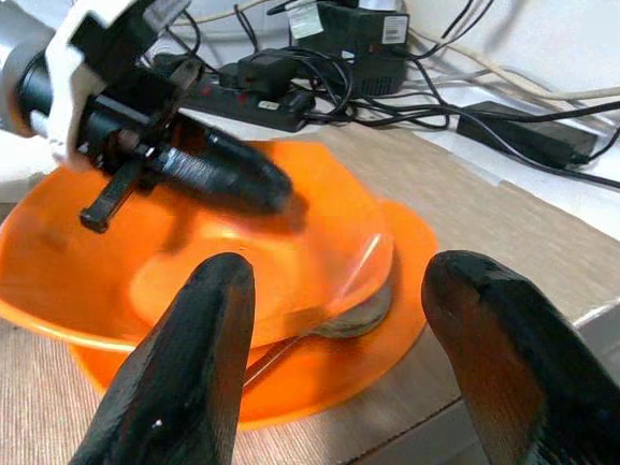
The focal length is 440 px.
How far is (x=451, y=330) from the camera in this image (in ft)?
0.293

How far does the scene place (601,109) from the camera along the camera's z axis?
15.23 inches

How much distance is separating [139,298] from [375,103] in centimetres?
38.7

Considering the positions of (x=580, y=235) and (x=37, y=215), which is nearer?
(x=37, y=215)

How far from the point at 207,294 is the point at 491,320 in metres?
0.049

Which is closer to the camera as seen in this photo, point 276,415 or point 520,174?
point 276,415

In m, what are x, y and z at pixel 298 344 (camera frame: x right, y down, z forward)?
(-0.006, 0.058, 0.226)

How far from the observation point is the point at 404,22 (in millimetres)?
580

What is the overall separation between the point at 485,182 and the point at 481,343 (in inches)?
14.38

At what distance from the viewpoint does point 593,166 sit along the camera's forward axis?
42.6 centimetres

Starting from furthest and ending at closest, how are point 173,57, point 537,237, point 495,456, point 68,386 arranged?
point 173,57, point 537,237, point 68,386, point 495,456

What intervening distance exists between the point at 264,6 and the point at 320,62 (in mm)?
198

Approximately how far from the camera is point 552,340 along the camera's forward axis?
0.064m

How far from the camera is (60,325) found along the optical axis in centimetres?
17.2

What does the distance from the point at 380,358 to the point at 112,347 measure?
12.6cm

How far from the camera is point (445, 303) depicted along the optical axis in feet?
0.297

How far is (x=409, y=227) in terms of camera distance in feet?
1.014

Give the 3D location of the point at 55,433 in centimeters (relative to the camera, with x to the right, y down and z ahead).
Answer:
(-11.4, 9.0, 19.2)

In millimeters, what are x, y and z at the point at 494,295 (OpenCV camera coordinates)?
(32, 11, 75)

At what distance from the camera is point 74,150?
213 millimetres

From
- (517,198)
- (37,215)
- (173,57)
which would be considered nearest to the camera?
(37,215)

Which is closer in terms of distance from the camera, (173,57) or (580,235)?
(580,235)

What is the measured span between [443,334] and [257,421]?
0.117 m
